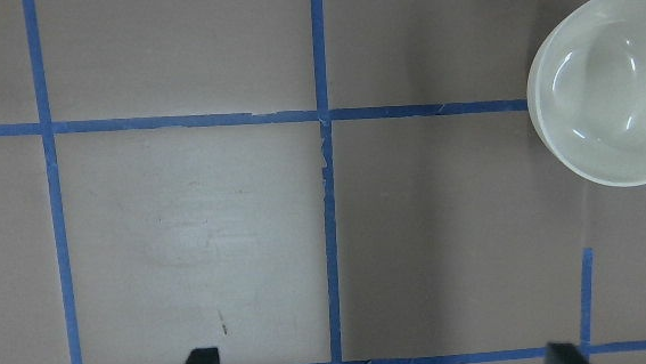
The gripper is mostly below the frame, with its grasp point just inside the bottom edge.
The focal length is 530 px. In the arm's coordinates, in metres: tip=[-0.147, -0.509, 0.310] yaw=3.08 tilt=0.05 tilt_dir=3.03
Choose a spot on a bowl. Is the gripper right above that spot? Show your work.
Bowl: at (614, 73)
Going straight down, the gripper lands at: (335, 190)
Offset right in the picture ≈ 0.250 m
Offset up in the picture ≈ 0.098 m
Picture right, in the arm's axes = (cos(yaw), sin(yaw)) = (cos(3.08), sin(3.08)) = (-0.998, 0.062)
Picture up, in the arm's axes = (-sin(yaw), cos(yaw)) = (-0.062, -0.998)
Move = offset right × picture right + offset up × picture up = 0.250 × (-0.998, 0.062) + 0.098 × (-0.062, -0.998) = (-0.256, -0.082) m
Target = tip + move = (-0.147, -0.509) + (-0.256, -0.082) = (-0.403, -0.591) m
Length of the move = √((-0.256)² + (-0.082)²) = 0.269 m
Lined up (within 0.02 m)? 0.269 ≥ 0.02, so no
